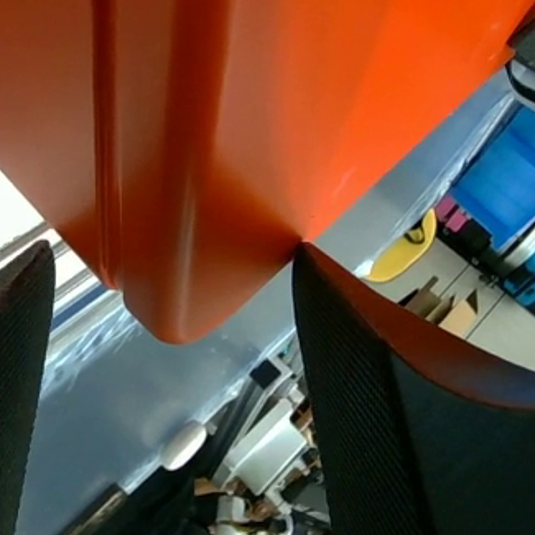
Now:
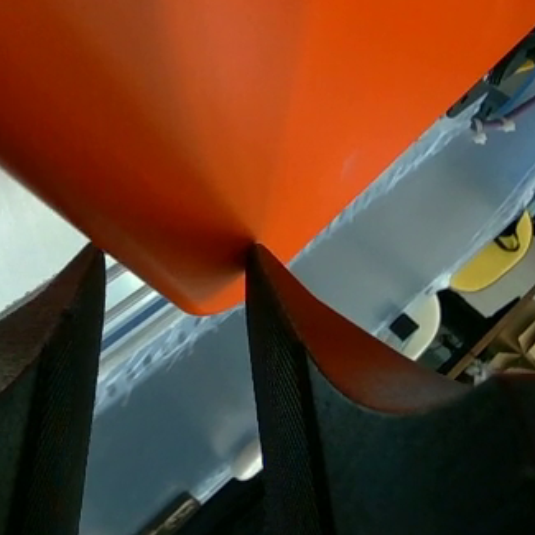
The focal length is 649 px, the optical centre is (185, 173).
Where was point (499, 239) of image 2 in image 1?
[408, 232]
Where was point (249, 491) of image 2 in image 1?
[169, 483]
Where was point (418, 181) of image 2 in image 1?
hidden
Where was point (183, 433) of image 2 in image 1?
[119, 422]
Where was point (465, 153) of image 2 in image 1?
hidden
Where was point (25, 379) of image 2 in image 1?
on the gripper
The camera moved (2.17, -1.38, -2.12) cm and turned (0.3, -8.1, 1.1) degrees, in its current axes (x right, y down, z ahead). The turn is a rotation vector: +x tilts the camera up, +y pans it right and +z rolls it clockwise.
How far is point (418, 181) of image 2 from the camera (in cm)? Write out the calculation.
Same point in image 1: hidden, so can't triangulate
Depth by eye ≈ 45.2 cm
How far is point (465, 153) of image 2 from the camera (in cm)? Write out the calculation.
Same point in image 1: hidden, so can't triangulate
Depth by eye ≈ 48.8 cm
